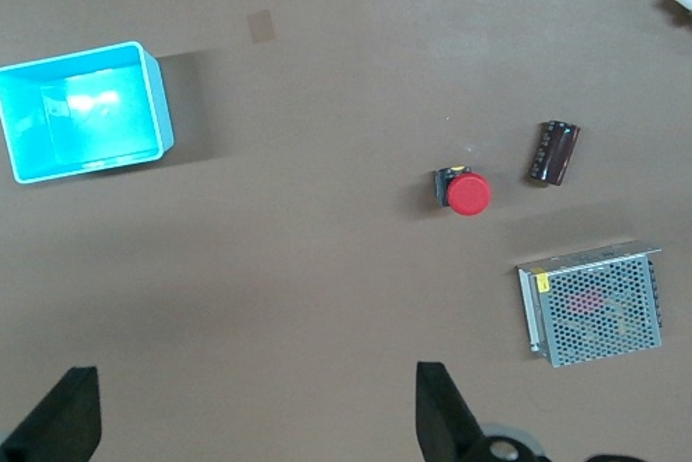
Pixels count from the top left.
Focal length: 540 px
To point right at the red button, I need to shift 7 inches right and 1 inch up.
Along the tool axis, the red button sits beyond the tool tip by 12 inches.
